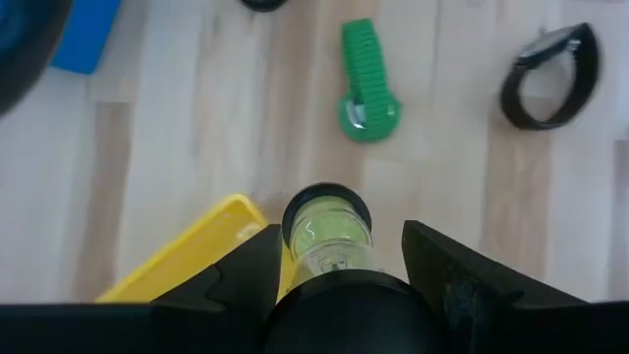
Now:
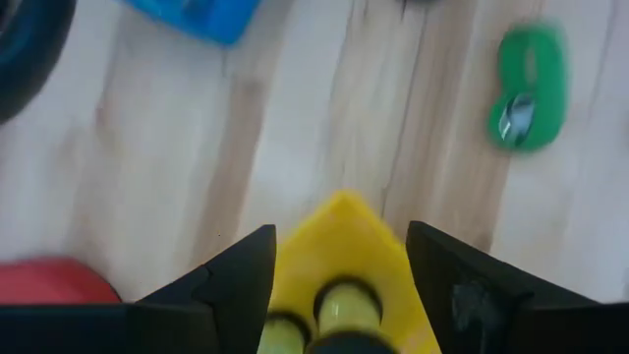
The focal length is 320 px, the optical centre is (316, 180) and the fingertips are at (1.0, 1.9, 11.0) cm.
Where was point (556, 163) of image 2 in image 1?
[406, 147]
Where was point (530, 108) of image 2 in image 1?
[362, 107]
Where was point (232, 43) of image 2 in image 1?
[91, 73]
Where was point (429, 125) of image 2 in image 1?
[288, 123]
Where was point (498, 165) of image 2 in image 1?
[355, 154]
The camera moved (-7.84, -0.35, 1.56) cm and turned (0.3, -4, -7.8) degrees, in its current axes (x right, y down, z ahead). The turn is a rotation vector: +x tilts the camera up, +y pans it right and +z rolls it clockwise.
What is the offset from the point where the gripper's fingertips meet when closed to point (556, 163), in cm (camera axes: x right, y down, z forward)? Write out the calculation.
Match in image 1: (406, 147)
Lens distortion: small
Without the rotation = (406, 147) rotated by (-0.3, 4, 7.8) degrees = (434, 162)
Parallax in x = 434 − 556 = -122 px
Pixels from centre = 434 − 316 = 118 px
Depth = (focal length × move right − pixels from centre × move ahead) / parallax = (320 × (-7.84) − 118 × 1.56) / (-122) = (-2508.8 − 184.08) / (-122) = -2692.88 / (-122) = 22.1 cm
Right of the camera ≈ 16.9 cm
Down from the camera ≈ -1.2 cm
Offset = (right, down, depth) − fingertips = (16.9, -1.2, 22.1) − (1.0, 1.9, 11.0) = (15.9, -3.1, 11.1) cm
Would the fingertips close on that exact spot? no
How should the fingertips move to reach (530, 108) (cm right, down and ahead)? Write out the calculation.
Match in image 1: (362, 107)
Lens distortion: small
Without the rotation = (362, 107) rotated by (-0.3, 4, 7.8) degrees = (394, 116)
Parallax in x = 394 − 530 = -136 px
Pixels from centre = 394 − 316 = 78 px
Depth = (focal length × move right − pixels from centre × move ahead) / parallax = (320 × (-7.84) − 78 × 1.56) / (-136) = (-2508.8 − 121.68) / (-136) = -2630.48 / (-136) = 19.3 cm
Right of the camera ≈ 13.1 cm
Down from the camera ≈ -4.4 cm
Offset = (right, down, depth) − fingertips = (13.1, -4.4, 19.3) − (1.0, 1.9, 11.0) = (12.1, -6.3, 8.3) cm
Would the fingertips close on that exact spot? no
